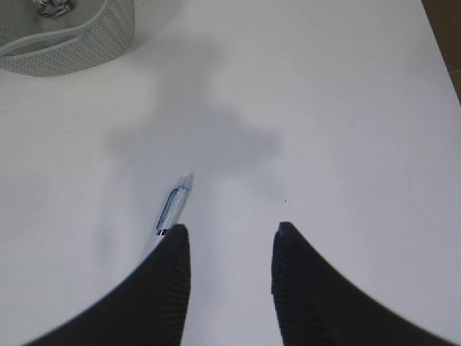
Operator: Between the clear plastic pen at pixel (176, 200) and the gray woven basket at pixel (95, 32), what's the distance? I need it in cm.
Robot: About 16.8 centimetres
